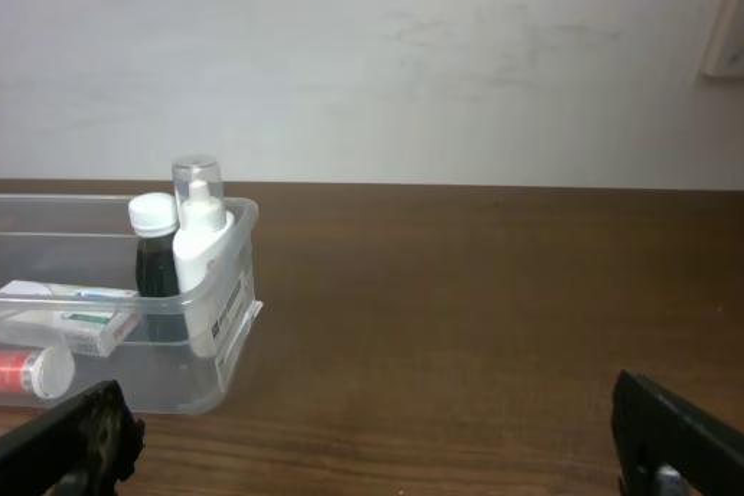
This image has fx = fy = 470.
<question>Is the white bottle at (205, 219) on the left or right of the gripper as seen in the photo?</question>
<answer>left</answer>
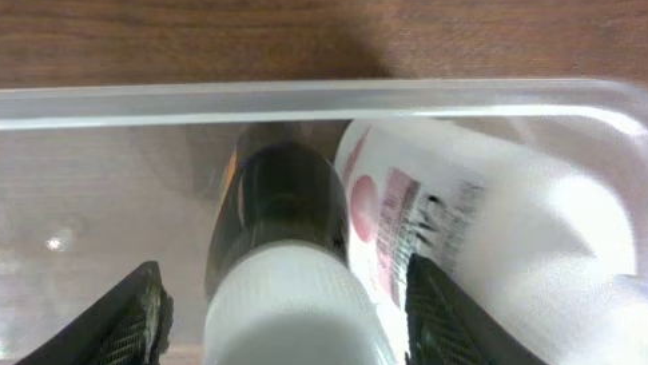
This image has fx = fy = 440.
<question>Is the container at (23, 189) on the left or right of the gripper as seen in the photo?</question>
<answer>left</answer>
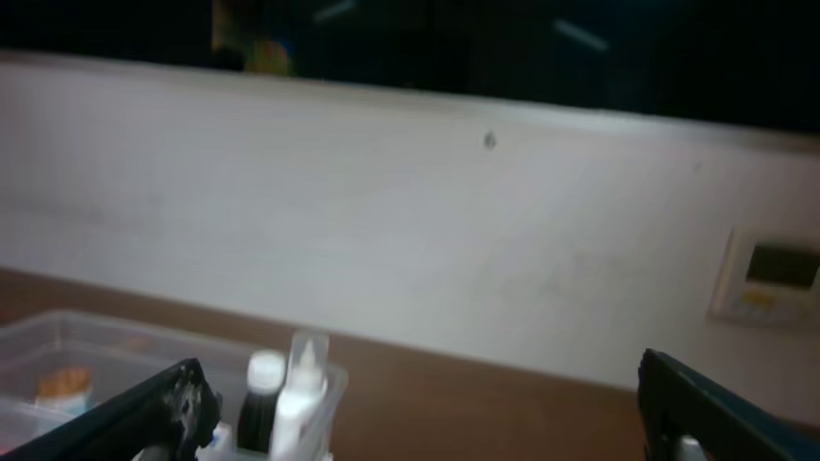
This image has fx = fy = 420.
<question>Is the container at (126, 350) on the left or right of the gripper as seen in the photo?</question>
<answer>left</answer>
